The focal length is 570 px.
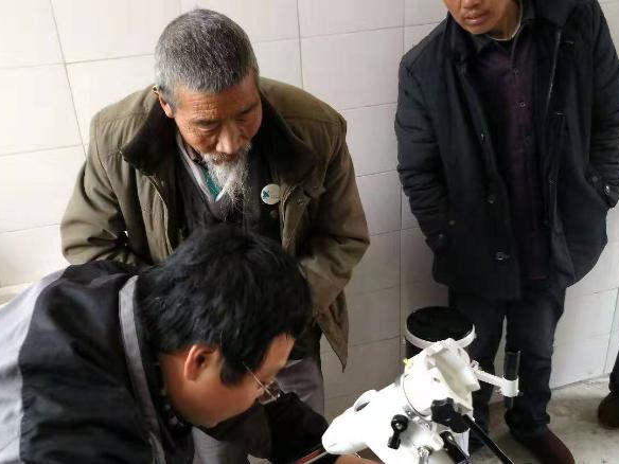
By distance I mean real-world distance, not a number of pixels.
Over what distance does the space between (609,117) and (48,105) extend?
5.47ft

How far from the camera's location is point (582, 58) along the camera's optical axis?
165 cm

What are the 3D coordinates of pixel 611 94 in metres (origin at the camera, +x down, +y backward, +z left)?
(-0.41, -1.73, -0.90)

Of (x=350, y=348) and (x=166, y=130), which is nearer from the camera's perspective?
(x=166, y=130)

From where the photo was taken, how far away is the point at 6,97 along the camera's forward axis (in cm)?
159

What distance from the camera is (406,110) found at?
175 centimetres

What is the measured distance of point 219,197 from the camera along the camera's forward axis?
143 centimetres

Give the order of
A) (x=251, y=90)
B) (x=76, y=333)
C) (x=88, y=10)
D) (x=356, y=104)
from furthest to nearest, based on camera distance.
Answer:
(x=356, y=104), (x=88, y=10), (x=251, y=90), (x=76, y=333)

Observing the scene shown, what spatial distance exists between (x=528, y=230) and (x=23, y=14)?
161 cm

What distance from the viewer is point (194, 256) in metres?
0.92

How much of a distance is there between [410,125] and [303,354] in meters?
0.75

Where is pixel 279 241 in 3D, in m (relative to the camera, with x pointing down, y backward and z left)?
(0.02, -1.52, 0.08)

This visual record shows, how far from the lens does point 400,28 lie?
1.80 m

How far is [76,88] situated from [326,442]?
3.92 feet

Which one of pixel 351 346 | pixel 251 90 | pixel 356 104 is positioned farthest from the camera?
pixel 351 346

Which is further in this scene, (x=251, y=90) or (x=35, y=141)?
(x=35, y=141)

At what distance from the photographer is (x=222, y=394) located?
0.94m

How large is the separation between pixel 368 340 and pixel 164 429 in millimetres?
1446

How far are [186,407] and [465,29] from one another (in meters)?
1.25

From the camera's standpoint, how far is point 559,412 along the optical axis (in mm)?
2503

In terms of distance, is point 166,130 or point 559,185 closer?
point 166,130

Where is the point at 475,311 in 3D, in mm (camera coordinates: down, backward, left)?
(280, -2019, -579)

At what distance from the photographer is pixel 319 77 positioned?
179 cm
